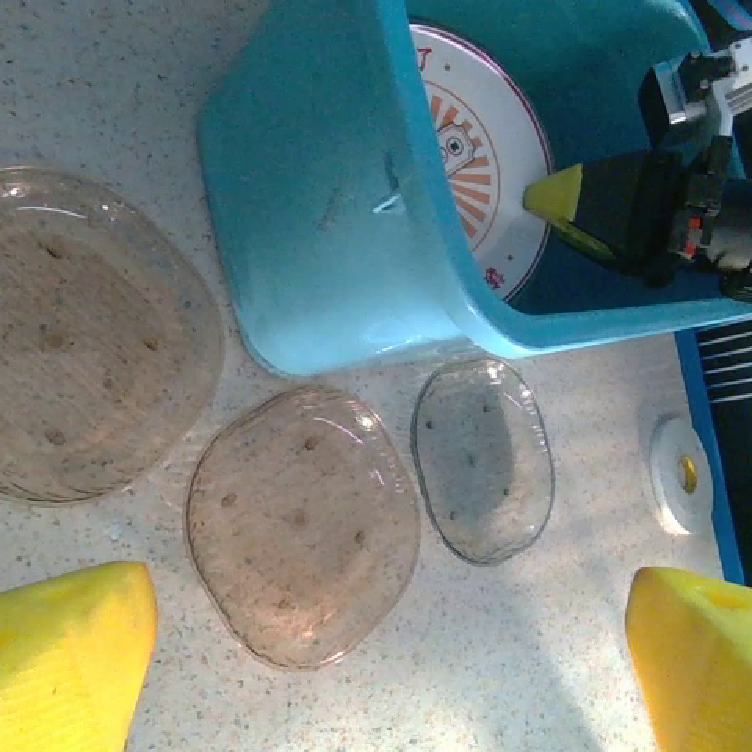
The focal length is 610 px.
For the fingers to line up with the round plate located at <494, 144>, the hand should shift sixty-two millimetres right.
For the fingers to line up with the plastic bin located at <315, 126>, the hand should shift thirty-three millimetres left.
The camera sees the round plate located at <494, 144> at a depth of three hundred seventy-three millimetres.
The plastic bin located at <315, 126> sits two hundred fifty-nine millimetres from the camera.
